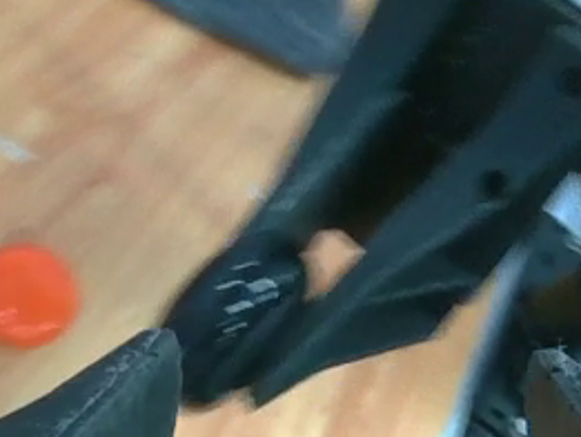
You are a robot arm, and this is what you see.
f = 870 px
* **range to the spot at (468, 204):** 22.1 cm
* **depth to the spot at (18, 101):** 46.4 cm
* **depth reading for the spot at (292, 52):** 56.8 cm
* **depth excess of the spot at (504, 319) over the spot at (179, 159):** 8.5 cm
